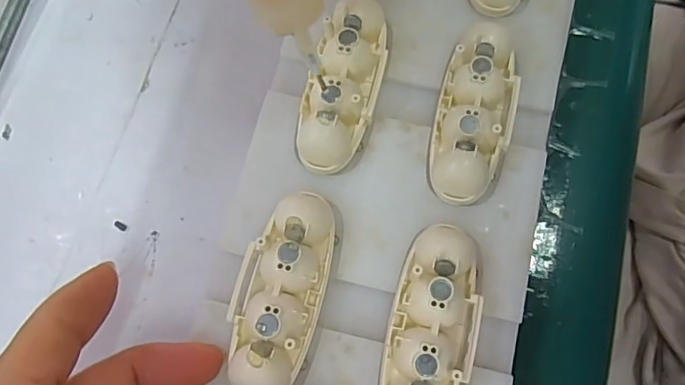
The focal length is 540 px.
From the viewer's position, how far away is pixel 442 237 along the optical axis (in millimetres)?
166

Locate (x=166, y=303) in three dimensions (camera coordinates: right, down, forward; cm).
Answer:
(-6.0, 3.8, 19.1)

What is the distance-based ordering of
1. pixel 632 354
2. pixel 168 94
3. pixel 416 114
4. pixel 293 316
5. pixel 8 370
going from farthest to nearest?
pixel 632 354 > pixel 168 94 > pixel 416 114 > pixel 293 316 > pixel 8 370

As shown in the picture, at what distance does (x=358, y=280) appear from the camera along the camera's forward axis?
0.17 metres

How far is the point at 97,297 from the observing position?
0.15m

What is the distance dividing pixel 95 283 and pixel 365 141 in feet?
0.31

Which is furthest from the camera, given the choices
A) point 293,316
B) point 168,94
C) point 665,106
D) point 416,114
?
point 665,106

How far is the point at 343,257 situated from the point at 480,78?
0.07 meters

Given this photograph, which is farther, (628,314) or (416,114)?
(628,314)

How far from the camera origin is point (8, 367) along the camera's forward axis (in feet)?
0.42

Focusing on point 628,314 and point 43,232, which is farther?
point 628,314

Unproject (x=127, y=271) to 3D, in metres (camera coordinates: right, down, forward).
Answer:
(-0.076, 0.028, 0.197)

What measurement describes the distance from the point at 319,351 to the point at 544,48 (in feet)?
0.43

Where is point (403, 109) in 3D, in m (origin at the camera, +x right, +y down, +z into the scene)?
(0.022, -0.029, 0.191)

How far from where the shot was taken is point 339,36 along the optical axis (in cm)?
18.1

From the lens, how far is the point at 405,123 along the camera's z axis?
188mm

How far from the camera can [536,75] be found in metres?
0.19

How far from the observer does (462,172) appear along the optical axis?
172mm

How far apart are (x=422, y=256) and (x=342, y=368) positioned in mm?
42

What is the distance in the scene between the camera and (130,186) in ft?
0.68

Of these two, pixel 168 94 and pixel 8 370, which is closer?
pixel 8 370

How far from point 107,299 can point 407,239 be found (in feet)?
0.30

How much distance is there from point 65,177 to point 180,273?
0.196ft
